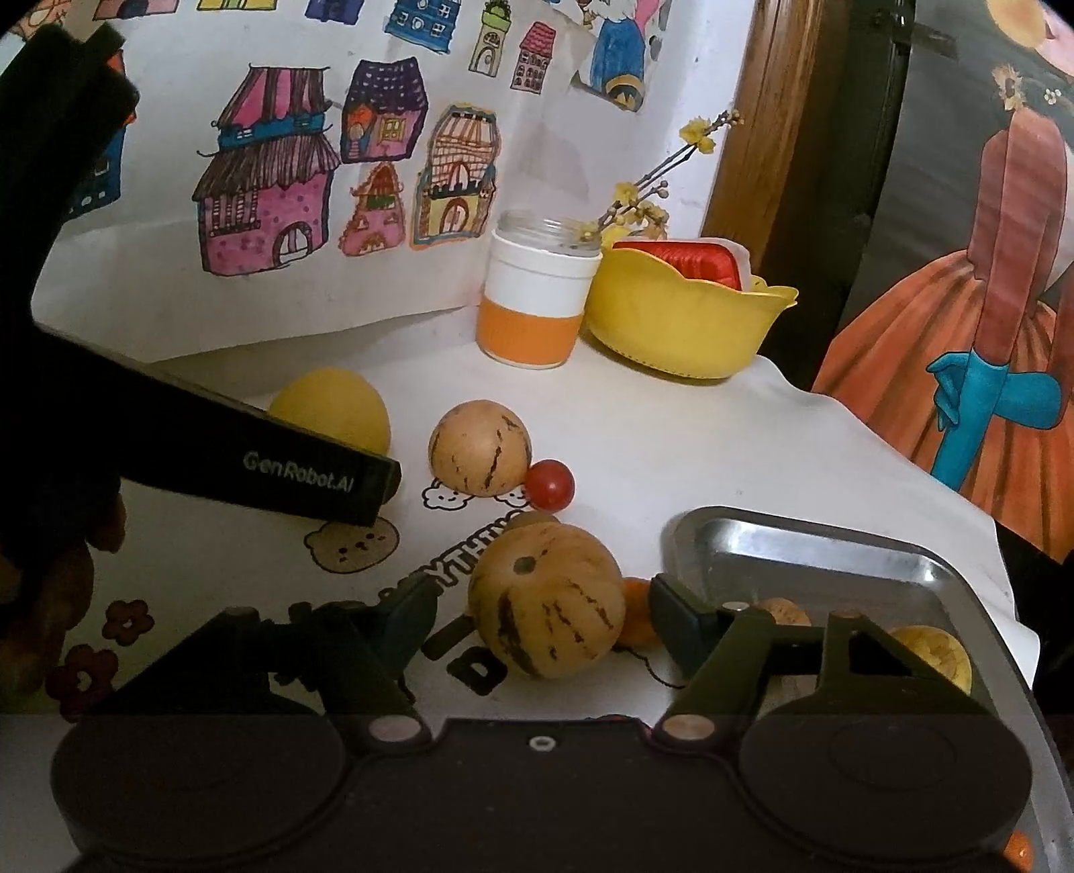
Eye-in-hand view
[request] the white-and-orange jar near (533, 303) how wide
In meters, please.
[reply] I'd put it at 0.076 meters.
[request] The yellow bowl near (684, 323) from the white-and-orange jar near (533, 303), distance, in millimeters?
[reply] Around 118 millimeters.
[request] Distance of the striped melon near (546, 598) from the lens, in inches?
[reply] Looks like 5.4 inches.
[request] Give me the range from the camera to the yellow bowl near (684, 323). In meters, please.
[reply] 0.365 meters.
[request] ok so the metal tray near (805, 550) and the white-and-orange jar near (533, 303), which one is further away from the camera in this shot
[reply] The more distant is the white-and-orange jar.
